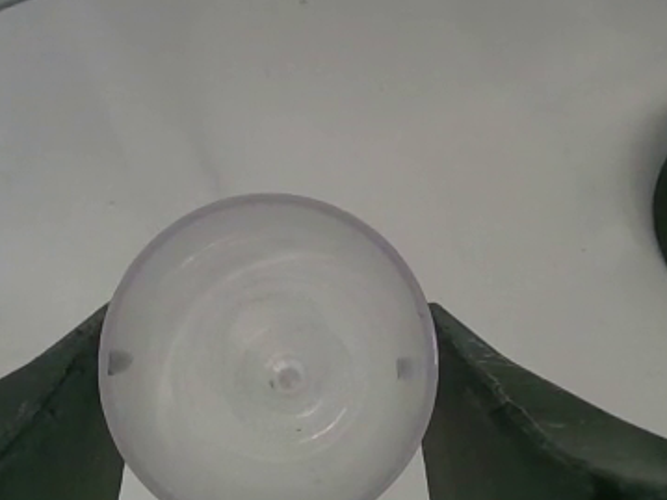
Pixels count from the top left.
depth of the spot at pixel 205,88
(in centimeters) Reply in plain English. Somewhere near 39.5 cm.
Give me the range from the camera to the spot at pixel 223,77. (in centimeters) Reply in plain English. It's 39.6 cm away.
Which of the spot at pixel 355,257 or the spot at pixel 82,2 is the shorter distance from the camera? Reply in plain English. It's the spot at pixel 355,257.
